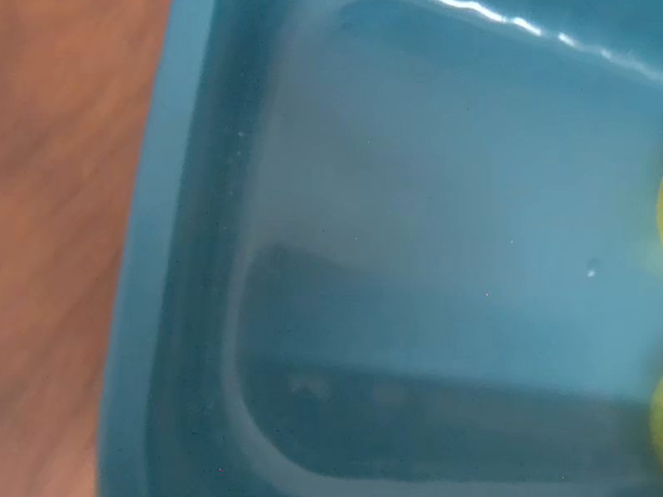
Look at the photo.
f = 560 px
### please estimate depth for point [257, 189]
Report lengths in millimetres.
around 152 mm

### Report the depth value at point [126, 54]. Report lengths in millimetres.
around 148 mm

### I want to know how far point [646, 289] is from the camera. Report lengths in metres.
around 0.170 m

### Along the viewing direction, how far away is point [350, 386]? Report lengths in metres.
around 0.154 m

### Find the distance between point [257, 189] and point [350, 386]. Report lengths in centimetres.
around 5.5 cm

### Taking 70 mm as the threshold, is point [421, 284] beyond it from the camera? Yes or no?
yes

